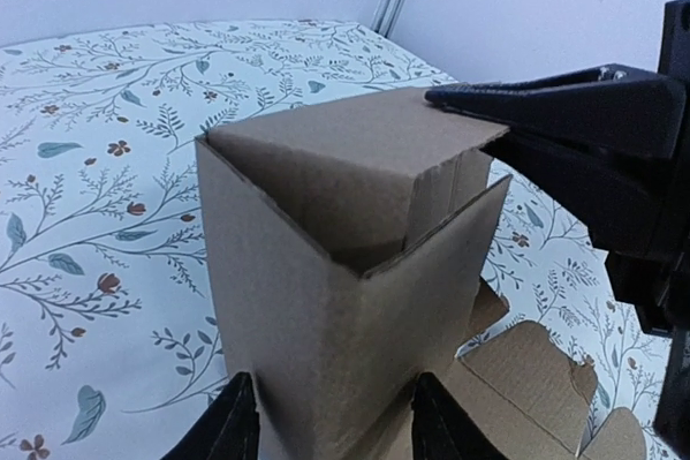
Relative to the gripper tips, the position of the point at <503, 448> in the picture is lower.
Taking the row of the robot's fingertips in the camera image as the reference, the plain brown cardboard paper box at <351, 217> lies above it.
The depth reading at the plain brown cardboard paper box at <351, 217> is 7 cm.
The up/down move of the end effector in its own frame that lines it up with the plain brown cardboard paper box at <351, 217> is 5 cm up.
